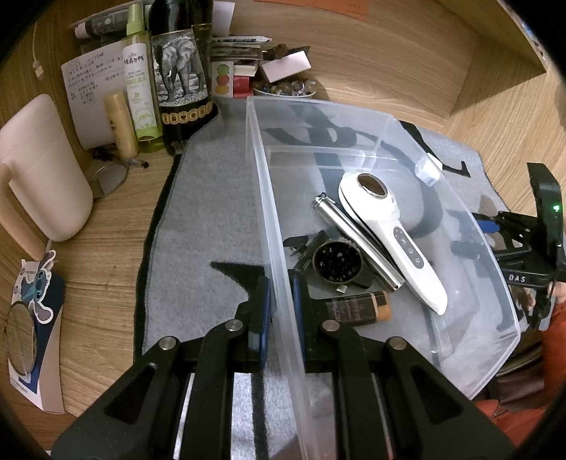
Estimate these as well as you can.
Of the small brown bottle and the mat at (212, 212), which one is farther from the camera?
mat
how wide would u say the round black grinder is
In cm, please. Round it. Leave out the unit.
4
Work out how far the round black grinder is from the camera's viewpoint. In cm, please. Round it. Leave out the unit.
16
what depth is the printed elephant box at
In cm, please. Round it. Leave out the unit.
16
